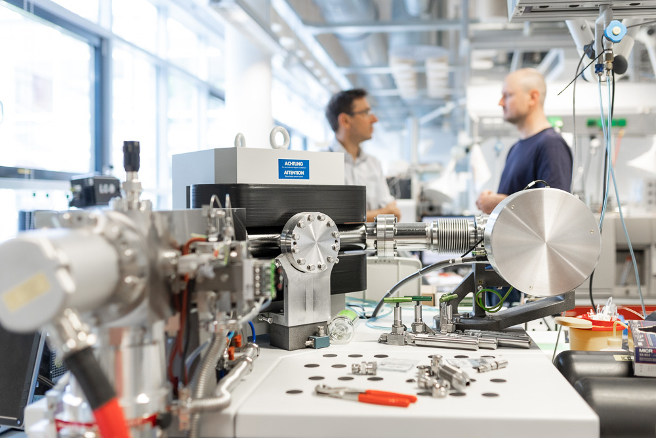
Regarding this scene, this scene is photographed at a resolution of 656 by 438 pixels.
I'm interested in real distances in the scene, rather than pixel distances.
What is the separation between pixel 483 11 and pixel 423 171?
15.1 ft

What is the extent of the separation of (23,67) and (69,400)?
329 centimetres

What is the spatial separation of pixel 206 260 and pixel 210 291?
6 centimetres

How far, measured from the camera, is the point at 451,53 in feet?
22.4

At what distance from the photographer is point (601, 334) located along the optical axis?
1.08 m

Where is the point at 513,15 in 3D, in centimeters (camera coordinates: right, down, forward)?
(44, -48, 129)

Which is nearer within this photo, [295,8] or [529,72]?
[529,72]

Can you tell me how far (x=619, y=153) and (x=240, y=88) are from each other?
3.00 meters

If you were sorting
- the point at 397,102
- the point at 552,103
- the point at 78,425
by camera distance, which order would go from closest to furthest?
the point at 78,425 → the point at 552,103 → the point at 397,102

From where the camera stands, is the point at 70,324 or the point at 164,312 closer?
the point at 70,324

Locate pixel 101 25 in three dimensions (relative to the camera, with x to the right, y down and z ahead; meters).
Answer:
(-1.62, -1.39, 3.88)

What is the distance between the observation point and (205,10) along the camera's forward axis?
5.27 meters

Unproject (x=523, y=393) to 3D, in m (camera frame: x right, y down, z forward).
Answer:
(0.28, 0.25, 0.76)

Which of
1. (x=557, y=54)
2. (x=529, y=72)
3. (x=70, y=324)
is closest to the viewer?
(x=70, y=324)

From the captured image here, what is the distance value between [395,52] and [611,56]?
15.0 ft

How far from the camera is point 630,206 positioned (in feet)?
11.0

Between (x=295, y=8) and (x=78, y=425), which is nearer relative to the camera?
(x=78, y=425)

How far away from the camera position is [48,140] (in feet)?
11.8

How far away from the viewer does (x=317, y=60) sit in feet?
19.6

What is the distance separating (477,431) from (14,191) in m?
3.17

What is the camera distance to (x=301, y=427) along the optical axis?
2.29ft

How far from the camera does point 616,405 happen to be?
80cm

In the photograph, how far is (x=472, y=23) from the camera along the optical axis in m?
4.96
